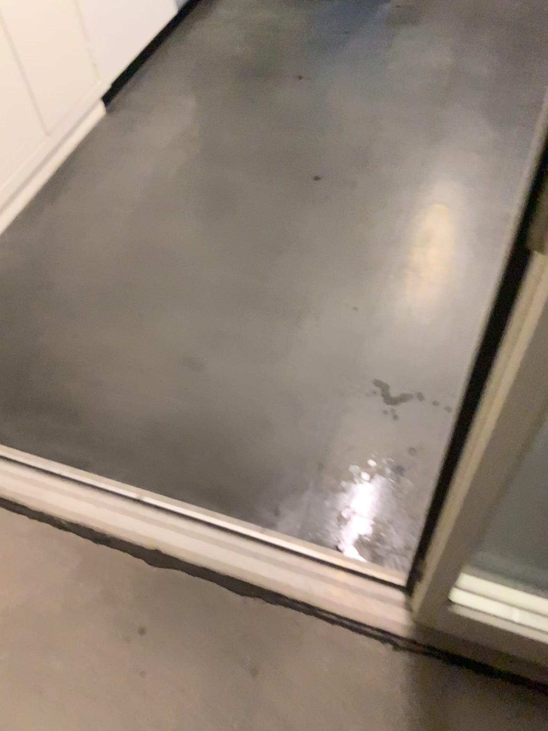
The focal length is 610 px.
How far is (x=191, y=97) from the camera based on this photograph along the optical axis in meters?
2.32

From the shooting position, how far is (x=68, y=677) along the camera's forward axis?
1.09 m

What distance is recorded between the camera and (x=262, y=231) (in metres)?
1.81

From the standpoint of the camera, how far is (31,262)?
1.81 m

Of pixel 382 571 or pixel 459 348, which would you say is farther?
pixel 459 348

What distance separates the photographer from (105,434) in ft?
4.67

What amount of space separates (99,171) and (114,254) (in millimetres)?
438

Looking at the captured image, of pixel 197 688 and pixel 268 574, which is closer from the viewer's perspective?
pixel 197 688

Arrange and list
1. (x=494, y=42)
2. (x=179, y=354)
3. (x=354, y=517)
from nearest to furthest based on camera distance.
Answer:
1. (x=354, y=517)
2. (x=179, y=354)
3. (x=494, y=42)

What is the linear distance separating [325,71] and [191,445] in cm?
166

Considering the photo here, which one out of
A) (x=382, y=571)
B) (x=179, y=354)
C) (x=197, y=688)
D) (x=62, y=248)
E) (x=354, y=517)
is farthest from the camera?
(x=62, y=248)

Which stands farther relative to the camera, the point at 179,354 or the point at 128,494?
the point at 179,354

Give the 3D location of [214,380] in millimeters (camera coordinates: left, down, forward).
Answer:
(143, 53, 1493)

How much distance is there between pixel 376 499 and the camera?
50.4 inches

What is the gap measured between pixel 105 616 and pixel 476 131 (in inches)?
71.6

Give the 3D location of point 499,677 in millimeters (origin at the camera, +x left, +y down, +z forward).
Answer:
(-382, 537, 1031)

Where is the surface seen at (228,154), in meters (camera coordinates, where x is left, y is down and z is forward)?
(0.15, -0.69, 2.07)

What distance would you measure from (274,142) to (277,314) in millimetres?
781

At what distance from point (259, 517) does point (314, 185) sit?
43.5 inches

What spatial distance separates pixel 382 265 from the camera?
1.69 metres

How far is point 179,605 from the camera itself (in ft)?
3.76

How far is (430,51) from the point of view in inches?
93.7

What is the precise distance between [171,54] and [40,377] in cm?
166
